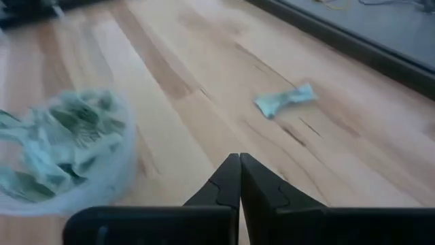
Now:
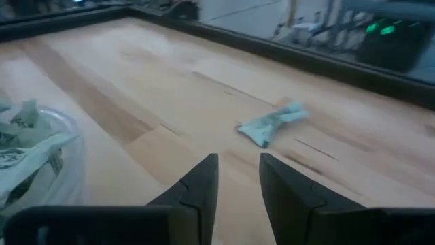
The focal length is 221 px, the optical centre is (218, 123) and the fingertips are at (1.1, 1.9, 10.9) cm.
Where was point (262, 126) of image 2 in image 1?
[272, 102]
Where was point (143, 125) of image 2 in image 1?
[187, 87]
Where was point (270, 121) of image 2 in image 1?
[280, 99]
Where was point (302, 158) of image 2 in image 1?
[295, 132]
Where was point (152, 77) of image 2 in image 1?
[201, 45]
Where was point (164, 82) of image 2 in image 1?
[209, 51]
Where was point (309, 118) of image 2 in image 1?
[318, 100]
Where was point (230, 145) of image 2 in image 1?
[244, 113]
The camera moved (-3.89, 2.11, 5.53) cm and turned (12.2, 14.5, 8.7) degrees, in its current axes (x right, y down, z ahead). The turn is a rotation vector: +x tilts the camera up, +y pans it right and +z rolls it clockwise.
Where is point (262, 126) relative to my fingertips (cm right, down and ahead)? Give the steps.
Same point in image 1: (272, 102)
Lens distortion: small
Corrected for the turn = (272, 102) rotated by (-12.2, -14.5, -8.7) degrees = (215, 146)
Disparity in x = 215 − 262 = -47 px
Pixels from centre = 215 − 218 = -3 px
Depth = (focal length × move right − pixels from centre × move ahead) ÷ disparity = (221 × (-3.89) − (-3) × 5.53) ÷ (-47) = (-859.69 − (-16.59)) ÷ (-47) = -843.1 ÷ (-47) = 17.9 cm
Right of the camera = (x − centre x) × depth ÷ focal length = (262 − 218) × 17.9 ÷ 221 = 3.6 cm
Down from the camera = (y − centre y) × depth ÷ focal length = (126 − 123) × 17.9 ÷ 221 = 0.2 cm
From the fingertips = (right, down, depth) − fingertips = (3.6, 0.2, 17.9) − (1.1, 1.9, 10.9) = (2.5, -1.7, 7.0) cm
Between the fingers? no
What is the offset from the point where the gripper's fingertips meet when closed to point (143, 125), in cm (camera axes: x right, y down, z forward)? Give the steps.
Same point in image 1: (187, 87)
Lens distortion: small
Corrected for the turn = (187, 87) rotated by (-12.2, -14.5, -8.7) degrees = (125, 143)
Disparity in x = 125 − 143 = -18 px
Pixels from centre = 125 − 218 = -93 px
Depth = (focal length × move right − pixels from centre × move ahead) ÷ disparity = (221 × (-3.89) − (-93) × 5.53) ÷ (-18) = (-859.69 − (-514.29)) ÷ (-18) = -345.4 ÷ (-18) = 19.2 cm
Right of the camera = (x − centre x) × depth ÷ focal length = (143 − 218) × 19.2 ÷ 221 = -6.5 cm
Down from the camera = (y − centre y) × depth ÷ focal length = (125 − 123) × 19.2 ÷ 221 = 0.2 cm
From the fingertips = (right, down, depth) − fingertips = (-6.5, 0.2, 19.2) − (1.1, 1.9, 10.9) = (-7.6, -1.7, 8.3) cm
Between the fingers? no
